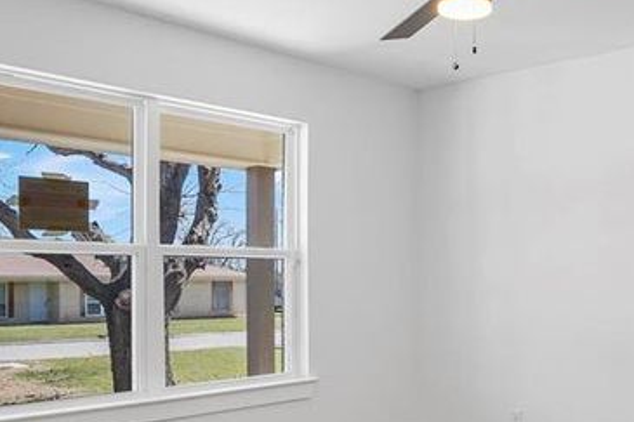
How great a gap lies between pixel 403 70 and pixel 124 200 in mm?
1907

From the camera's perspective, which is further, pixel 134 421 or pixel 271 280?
pixel 271 280

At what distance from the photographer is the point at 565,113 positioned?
4537mm

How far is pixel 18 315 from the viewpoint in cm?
387

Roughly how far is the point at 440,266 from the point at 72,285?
7.75 ft

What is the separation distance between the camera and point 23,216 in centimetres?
394

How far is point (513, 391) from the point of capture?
15.4 ft

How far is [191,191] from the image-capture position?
4550mm

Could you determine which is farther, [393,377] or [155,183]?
[393,377]

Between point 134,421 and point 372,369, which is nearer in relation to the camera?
point 134,421

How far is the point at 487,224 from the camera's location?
496cm

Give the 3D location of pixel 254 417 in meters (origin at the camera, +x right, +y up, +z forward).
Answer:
(-0.34, -1.20, 4.49)

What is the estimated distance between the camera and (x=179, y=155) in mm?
4516

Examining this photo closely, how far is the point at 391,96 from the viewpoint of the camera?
537 centimetres

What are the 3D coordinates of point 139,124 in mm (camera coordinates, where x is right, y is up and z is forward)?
(-882, 437, 4322)

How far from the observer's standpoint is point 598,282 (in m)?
4.28

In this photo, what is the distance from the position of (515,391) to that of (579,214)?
121 cm

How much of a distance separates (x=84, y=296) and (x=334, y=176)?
169cm

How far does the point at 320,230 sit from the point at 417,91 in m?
1.33

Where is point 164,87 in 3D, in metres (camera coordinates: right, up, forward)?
(-0.75, 0.63, 4.31)

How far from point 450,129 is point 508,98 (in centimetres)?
52
